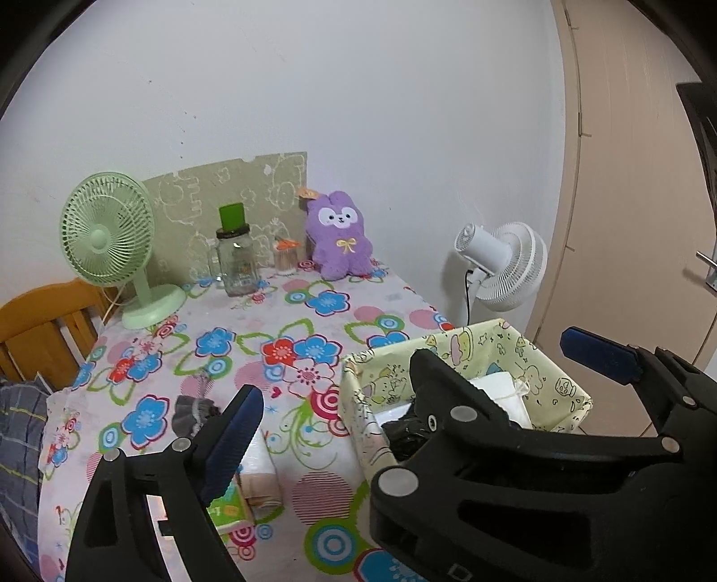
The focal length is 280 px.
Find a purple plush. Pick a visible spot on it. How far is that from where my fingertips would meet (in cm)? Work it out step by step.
Where the fingertips would meet: pixel (361, 385), depth ≈ 13.1 cm
Purple plush: pixel (334, 221), depth ≈ 58.7 cm
Forward = object depth - fingertip depth = 58.7 - 13.1 = 45.6 cm
Right of the fingertips ≈ -5.9 cm
Down from the fingertips ≈ -23.8 cm
Distance = √(forward² + right² + down²) = √(45.6² + (-5.9)² + (-23.8)²) = 51.8 cm
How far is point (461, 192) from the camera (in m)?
0.778
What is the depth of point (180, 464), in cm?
6.1
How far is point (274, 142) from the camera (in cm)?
53.0
